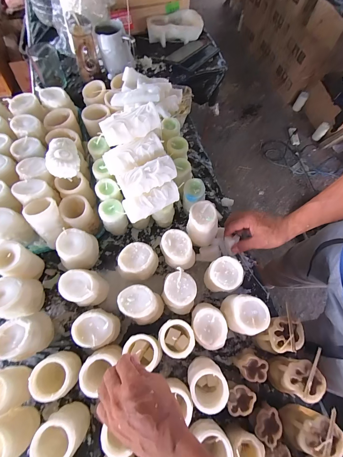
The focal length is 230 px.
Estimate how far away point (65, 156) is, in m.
0.50
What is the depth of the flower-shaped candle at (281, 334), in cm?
46.0
